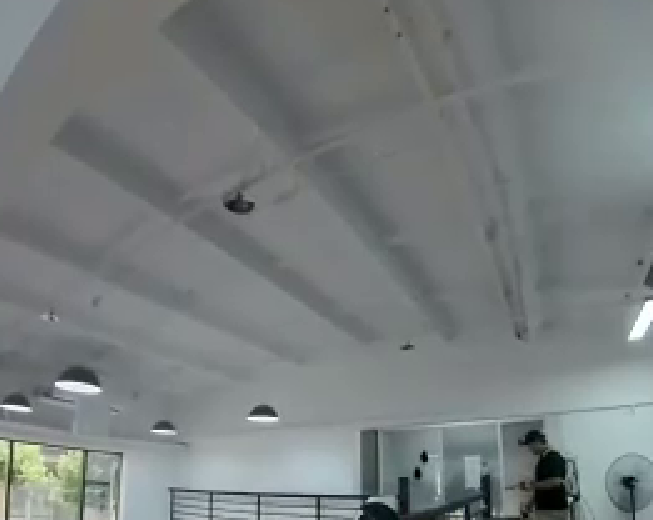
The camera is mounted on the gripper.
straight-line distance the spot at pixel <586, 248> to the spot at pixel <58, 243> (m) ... 5.95
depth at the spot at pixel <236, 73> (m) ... 2.63
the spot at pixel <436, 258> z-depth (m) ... 4.37
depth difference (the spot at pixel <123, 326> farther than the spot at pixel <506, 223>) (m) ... 2.43
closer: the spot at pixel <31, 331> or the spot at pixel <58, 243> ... spot at pixel <58, 243>
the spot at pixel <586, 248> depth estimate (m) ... 3.68
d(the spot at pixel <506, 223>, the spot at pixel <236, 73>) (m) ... 2.50
